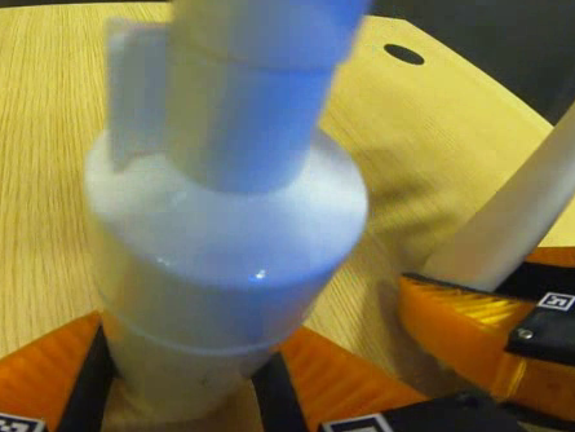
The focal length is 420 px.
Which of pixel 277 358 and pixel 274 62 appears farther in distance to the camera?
pixel 277 358

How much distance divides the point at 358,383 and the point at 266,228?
7.1 cm

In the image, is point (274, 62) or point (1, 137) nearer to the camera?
point (274, 62)

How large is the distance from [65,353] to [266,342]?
0.220ft

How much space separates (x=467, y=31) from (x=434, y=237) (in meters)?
0.655

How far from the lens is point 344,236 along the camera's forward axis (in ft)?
0.260

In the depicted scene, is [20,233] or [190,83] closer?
[190,83]

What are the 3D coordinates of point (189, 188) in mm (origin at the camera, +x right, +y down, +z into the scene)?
(-17, -5, 71)

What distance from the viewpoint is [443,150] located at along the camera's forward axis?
0.356 meters

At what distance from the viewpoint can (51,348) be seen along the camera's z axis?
0.113 metres

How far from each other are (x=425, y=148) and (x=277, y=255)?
1.027 feet

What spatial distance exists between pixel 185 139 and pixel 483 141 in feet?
1.315

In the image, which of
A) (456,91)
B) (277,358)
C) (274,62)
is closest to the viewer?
(274,62)

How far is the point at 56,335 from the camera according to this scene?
121 mm

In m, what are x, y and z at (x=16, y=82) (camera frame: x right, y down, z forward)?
(-0.201, -0.110, 0.245)

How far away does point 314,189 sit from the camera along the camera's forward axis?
8.0 cm

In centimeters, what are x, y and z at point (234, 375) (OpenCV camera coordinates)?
(-1.2, 5.2, 11.1)

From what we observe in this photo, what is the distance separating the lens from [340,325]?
205 mm

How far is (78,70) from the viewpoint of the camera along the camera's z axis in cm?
27.4

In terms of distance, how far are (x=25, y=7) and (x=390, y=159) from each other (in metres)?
0.416

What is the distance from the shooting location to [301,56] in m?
0.053

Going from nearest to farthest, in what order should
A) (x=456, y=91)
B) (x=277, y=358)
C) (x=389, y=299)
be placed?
(x=277, y=358), (x=389, y=299), (x=456, y=91)

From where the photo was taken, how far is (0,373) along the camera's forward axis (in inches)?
3.61
